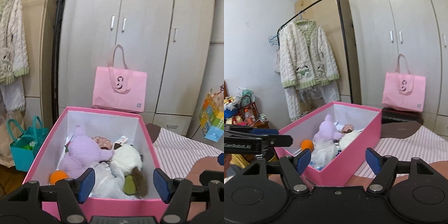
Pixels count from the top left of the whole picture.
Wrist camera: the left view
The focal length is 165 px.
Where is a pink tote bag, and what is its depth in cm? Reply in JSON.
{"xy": [119, 92], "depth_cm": 96.5}
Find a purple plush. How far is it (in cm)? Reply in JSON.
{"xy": [81, 154], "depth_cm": 33.2}
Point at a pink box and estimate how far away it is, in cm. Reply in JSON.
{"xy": [98, 205], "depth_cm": 19.6}
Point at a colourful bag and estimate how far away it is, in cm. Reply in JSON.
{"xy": [215, 122], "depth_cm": 82.5}
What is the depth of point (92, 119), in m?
0.444
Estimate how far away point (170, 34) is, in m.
0.929
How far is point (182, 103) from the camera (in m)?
1.206
